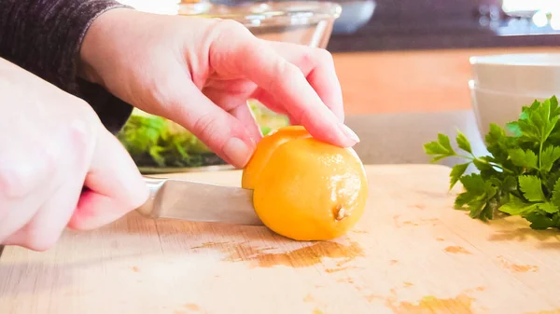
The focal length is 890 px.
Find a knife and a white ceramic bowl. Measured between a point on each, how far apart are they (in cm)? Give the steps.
Knife: pixel (199, 202), depth ≈ 56.8 cm
White ceramic bowl: pixel (497, 106), depth ≈ 72.8 cm
Difference across the image ≈ 24.1 cm
Depth difference = 72.8 - 56.8 = 16.0 cm
Distance = √(difference across the image² + depth difference²) = √(24.1² + 16.0²) = 28.9 cm
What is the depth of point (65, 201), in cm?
44.4
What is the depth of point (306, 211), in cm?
55.1
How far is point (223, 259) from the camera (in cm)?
53.8
